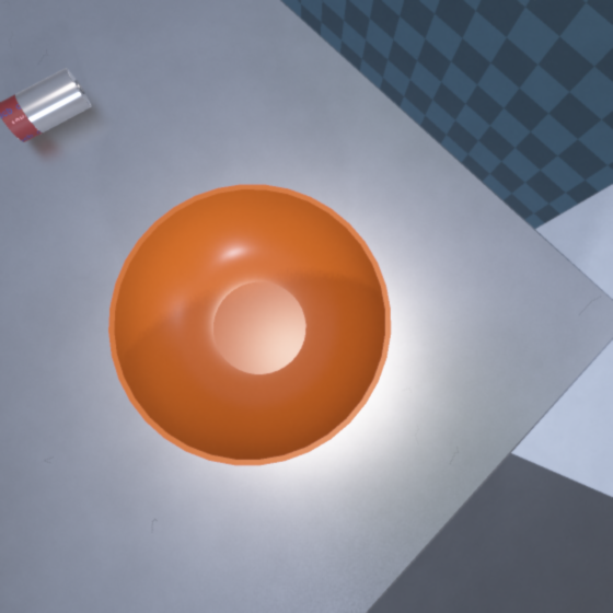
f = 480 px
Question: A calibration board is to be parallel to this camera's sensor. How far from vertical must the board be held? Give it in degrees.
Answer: approx. 83°

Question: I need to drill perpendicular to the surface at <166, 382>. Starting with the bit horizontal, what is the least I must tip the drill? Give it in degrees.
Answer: approx. 32°

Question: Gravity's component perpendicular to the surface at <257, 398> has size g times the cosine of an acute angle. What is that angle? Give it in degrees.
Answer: approx. 37°

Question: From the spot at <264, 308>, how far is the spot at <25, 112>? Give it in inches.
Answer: approx. 7.6 inches

